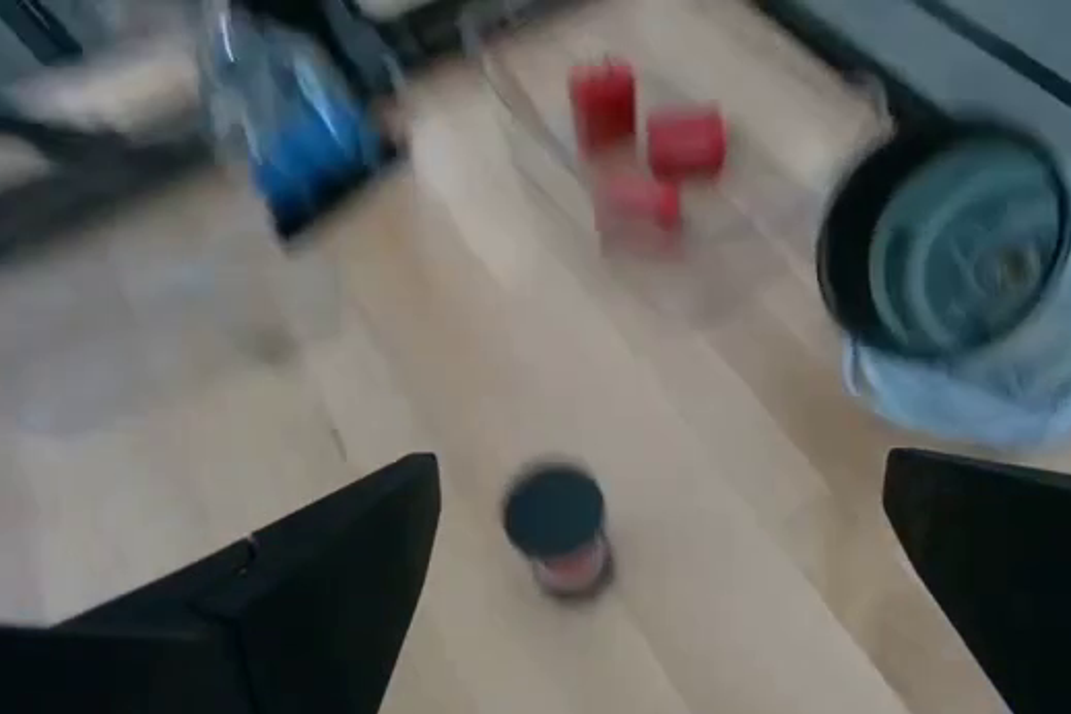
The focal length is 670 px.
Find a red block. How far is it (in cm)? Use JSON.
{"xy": [686, 131], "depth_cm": 49.6}
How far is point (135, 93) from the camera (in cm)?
57.9
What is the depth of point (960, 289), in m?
0.362
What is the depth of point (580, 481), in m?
0.304
